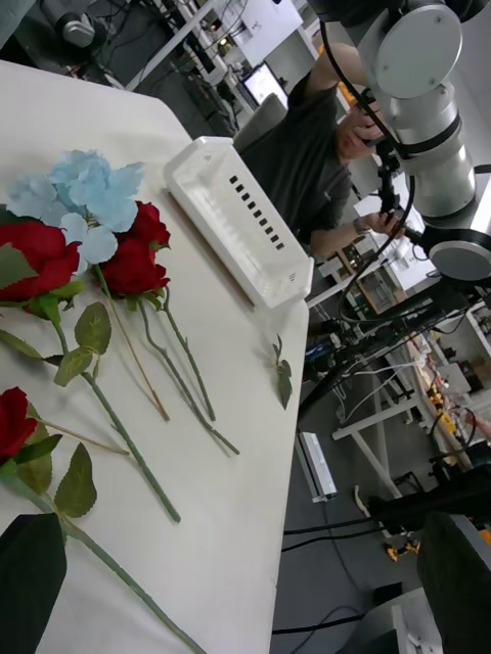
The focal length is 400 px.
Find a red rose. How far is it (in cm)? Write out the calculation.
Location: (45, 250)
Edge pixels: (39, 222), (39, 294)
Apparent size = 294 - 222 = 72 px
True size: about 6.1 cm
Depth = focal length * true size / apparent size = 400 * 6.1 / 72 = 33.9 cm
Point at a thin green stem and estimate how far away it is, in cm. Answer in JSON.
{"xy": [181, 339], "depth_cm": 55.5}
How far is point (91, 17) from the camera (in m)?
2.12
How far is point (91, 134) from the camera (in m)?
0.65
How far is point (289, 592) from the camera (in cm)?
176.1
